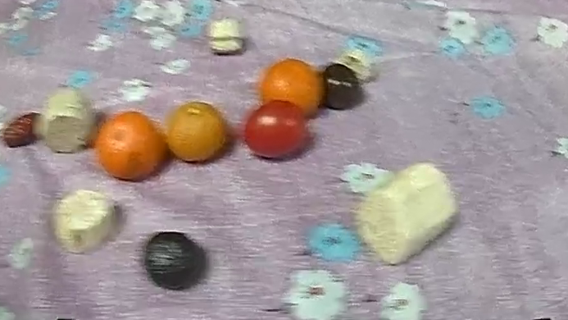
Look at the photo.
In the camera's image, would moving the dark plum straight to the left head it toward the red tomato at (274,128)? no
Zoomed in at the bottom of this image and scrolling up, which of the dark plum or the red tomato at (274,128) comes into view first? the dark plum
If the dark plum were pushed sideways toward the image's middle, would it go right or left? right
